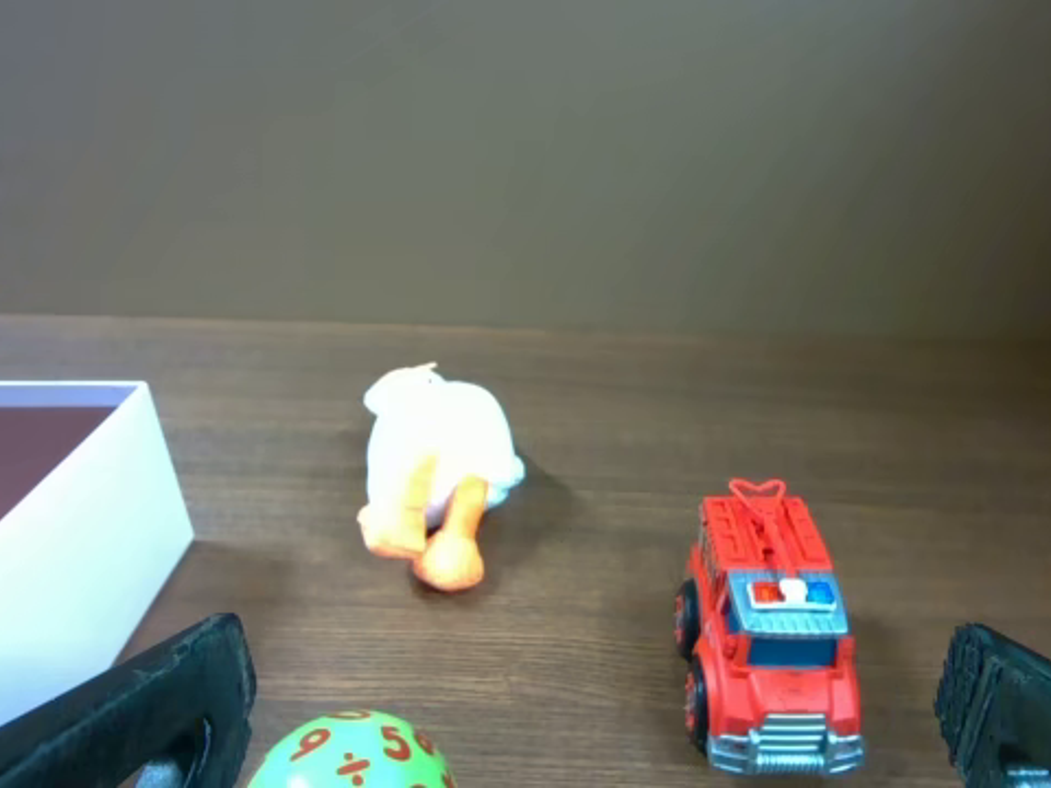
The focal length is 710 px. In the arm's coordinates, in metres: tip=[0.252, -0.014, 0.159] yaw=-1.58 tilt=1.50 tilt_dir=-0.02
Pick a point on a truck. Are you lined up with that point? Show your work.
Truck: pixel (774, 638)
Going straight down, the gripper lands: below the picture
Offset right in the picture ≈ 0.062 m
Offset up in the picture ≈ 0.108 m
Picture right, in the arm's axes = (cos(yaw), sin(yaw)) = (cos(-1.58), sin(-1.58)) = (-0.009, -1.000)
Picture up, in the arm's axes = (-sin(yaw), cos(yaw)) = (1.000, -0.009)
Move = offset right × picture right + offset up × picture up = 0.062 × (-0.009, -1.000) + 0.108 × (1.000, -0.009) = (0.107, -0.063) m
New position = tip + move = (0.252, -0.014) + (0.107, -0.063) = (0.359, -0.077) m
Length of the move = √(0.107² + (-0.063)²) = 0.124 m
Lined up (within 0.02 m)? 0.124 ≥ 0.02, so no
